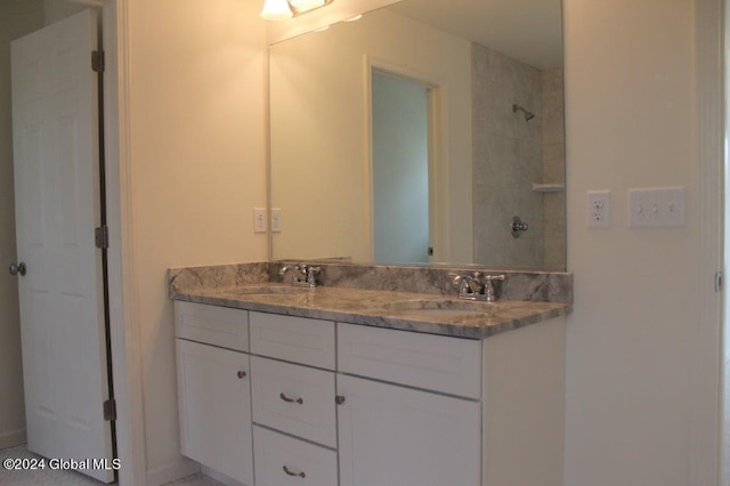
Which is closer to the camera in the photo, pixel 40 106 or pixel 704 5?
pixel 704 5

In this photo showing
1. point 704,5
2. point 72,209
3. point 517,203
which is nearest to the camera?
point 704,5

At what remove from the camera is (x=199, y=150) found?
7.93 ft

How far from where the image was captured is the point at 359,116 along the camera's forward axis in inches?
97.3

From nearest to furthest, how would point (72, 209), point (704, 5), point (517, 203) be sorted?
point (704, 5), point (517, 203), point (72, 209)

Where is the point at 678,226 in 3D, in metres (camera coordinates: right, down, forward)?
(0.88, -0.05, 1.60)

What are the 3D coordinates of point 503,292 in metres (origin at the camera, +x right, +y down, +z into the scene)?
(0.47, 0.17, 1.94)

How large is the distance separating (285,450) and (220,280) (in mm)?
860

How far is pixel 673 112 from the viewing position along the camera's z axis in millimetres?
1604

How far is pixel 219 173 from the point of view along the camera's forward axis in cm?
249

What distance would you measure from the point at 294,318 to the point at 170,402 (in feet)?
2.81

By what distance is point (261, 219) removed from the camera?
267 cm

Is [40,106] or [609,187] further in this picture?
[40,106]

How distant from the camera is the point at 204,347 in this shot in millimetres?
2236

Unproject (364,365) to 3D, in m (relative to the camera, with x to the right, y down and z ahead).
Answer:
(0.00, 0.36, 1.67)

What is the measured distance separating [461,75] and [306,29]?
84cm

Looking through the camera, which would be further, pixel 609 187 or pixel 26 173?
pixel 26 173

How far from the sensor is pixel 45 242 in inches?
98.5

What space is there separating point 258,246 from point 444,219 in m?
0.95

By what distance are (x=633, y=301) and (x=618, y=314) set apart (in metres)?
0.06

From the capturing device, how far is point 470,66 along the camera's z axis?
208cm

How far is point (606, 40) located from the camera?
5.61ft

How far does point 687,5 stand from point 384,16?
110 cm
